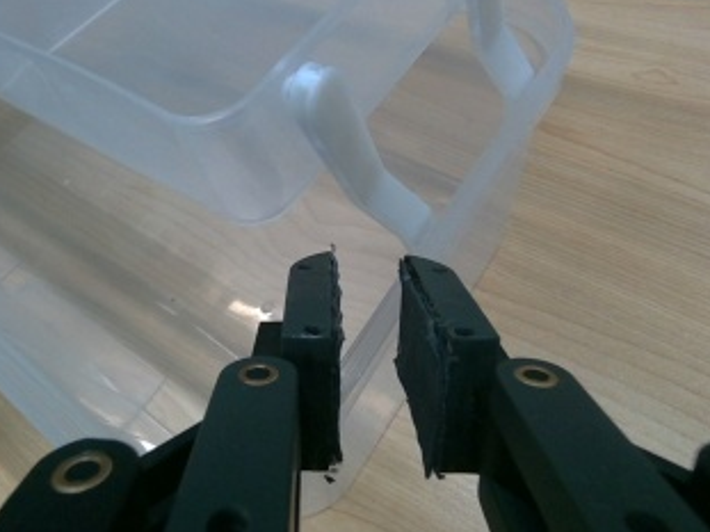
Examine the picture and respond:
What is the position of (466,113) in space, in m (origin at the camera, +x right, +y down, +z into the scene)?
(0.062, -0.085, 0.279)

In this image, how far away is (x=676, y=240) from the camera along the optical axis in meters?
0.223

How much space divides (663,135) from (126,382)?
0.283 metres

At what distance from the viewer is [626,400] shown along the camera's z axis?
192mm

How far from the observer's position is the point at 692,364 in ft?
0.644

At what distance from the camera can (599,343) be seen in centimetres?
20.4

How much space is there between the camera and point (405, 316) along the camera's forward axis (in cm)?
9.8

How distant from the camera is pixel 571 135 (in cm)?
26.1

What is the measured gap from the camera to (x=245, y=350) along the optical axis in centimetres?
21.9

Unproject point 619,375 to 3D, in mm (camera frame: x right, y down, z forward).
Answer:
(102, 42, 197)

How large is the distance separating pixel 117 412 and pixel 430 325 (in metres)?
0.181

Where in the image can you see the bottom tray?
(460, 266)

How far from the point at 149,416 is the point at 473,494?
0.135 meters

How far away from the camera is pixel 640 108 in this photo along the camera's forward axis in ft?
0.869

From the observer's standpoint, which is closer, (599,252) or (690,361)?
(690,361)

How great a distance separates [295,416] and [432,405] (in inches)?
1.06

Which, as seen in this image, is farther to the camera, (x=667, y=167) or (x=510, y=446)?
(x=667, y=167)

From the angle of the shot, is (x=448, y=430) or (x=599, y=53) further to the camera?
(x=599, y=53)
